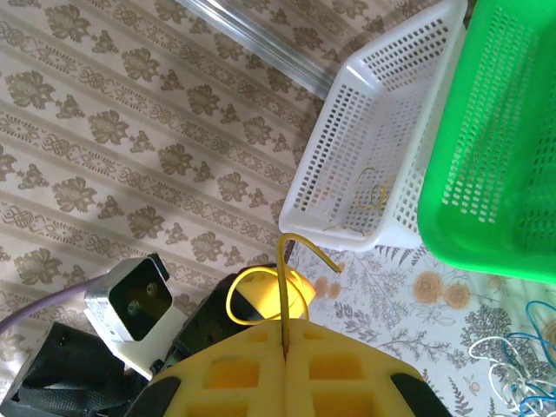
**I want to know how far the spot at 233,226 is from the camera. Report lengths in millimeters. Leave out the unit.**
752

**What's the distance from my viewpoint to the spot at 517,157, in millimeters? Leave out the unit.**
364

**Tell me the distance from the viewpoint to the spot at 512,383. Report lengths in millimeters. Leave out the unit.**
296

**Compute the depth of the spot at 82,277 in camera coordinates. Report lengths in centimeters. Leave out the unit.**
62.8

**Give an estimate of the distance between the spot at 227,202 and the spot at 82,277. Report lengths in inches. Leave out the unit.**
12.3

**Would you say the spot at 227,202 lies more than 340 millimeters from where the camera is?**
yes

